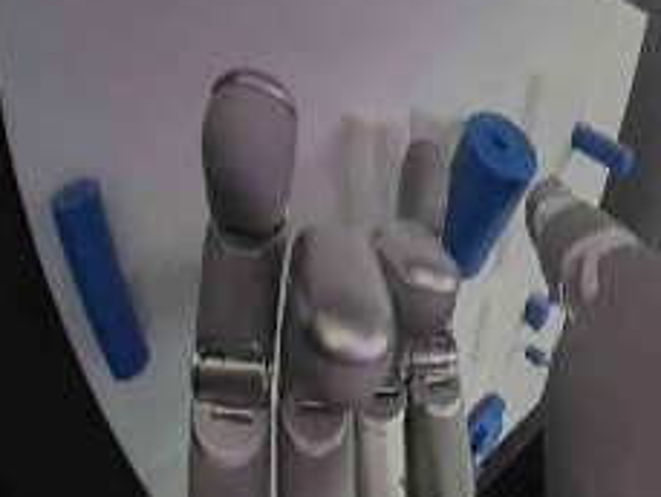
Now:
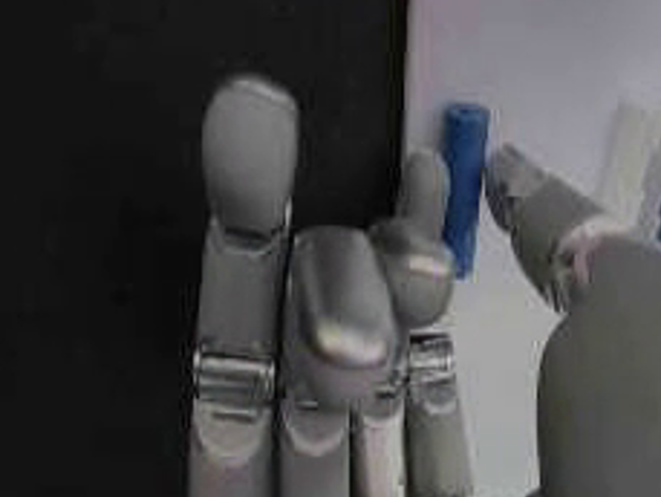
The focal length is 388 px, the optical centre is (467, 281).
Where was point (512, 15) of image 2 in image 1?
[140, 63]
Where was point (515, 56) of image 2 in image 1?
[155, 109]
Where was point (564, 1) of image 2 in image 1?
[216, 22]
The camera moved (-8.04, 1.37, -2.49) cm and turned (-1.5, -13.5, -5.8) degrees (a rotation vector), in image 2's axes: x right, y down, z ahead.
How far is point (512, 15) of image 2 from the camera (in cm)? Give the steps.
Match in image 1: (140, 63)
Lens distortion: too large to triangulate
Depth by eye ≈ 12.1 cm
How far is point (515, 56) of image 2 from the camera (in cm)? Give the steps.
Match in image 1: (155, 109)
Lens distortion: too large to triangulate
Depth by eye ≈ 12.9 cm
